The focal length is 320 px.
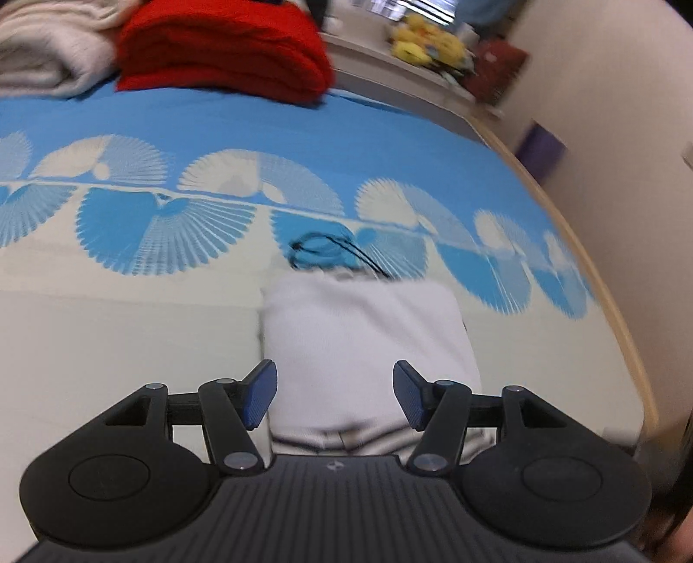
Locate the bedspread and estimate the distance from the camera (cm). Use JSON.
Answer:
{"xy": [129, 338], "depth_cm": 28.5}

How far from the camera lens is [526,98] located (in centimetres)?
118.3

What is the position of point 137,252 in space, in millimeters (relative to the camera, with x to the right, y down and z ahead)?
(-254, -47, 347)

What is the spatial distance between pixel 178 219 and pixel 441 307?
1.175 feet

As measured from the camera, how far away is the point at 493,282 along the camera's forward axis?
578 millimetres

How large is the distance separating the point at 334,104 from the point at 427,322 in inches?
31.45

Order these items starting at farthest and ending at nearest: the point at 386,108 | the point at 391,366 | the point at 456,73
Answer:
the point at 456,73 > the point at 386,108 > the point at 391,366

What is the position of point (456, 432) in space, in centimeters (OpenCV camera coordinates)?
(2.9, 3.6, 7.2)

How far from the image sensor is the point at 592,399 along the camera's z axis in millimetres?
487

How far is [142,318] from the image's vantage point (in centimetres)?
30.3

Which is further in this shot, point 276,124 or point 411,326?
point 276,124

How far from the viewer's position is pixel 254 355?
327mm

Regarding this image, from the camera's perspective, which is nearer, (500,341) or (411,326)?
(411,326)

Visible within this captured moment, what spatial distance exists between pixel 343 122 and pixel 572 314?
770 mm

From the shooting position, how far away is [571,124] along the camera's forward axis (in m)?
1.116

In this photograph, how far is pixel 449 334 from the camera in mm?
322

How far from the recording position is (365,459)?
62 mm

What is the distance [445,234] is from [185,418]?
0.608 metres
